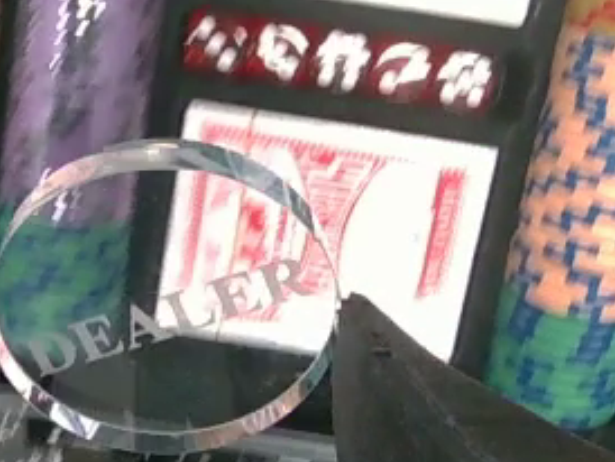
1. Checking: how far is the spot at (x=432, y=111) from my camera right now?
A: 260 millimetres
B: 429 millimetres
A: 260 millimetres
2. How do the spot at (x=43, y=326) and the spot at (x=420, y=3) compare, which is closer to the camera?
A: the spot at (x=43, y=326)
B: the spot at (x=420, y=3)
A: the spot at (x=43, y=326)
3. Okay, the spot at (x=387, y=142) versus the spot at (x=445, y=377): which one's closer to the camera?
A: the spot at (x=387, y=142)
B: the spot at (x=445, y=377)
B: the spot at (x=445, y=377)
